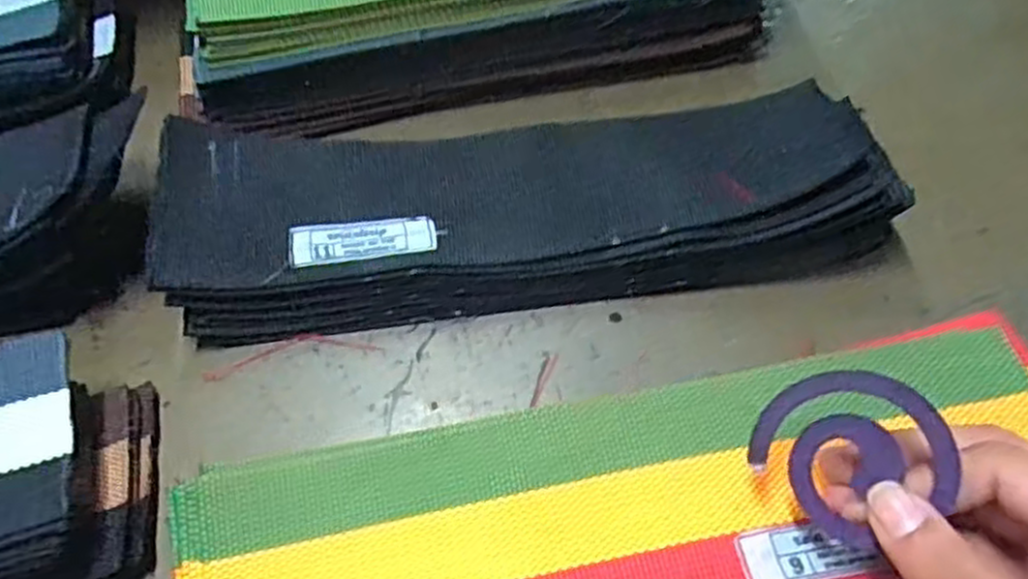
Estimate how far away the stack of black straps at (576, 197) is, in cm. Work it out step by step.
Edges: (150, 236), (915, 192)
Real size ≈ 33.6 cm
Apparent size = √((915 - 150)² + (236 - 192)²) = 766 px
Focal length ≈ 770 px
Distance = focal length × real size / apparent size = 770 × 33.6 / 766 = 33.8 cm
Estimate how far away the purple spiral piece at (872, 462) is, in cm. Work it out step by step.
Edges: (747, 460), (961, 460)
Real size ≈ 6.3 cm
Apparent size = 961 - 747 = 214 px
Distance = focal length × real size / apparent size = 770 × 6.3 / 214 = 22.7 cm
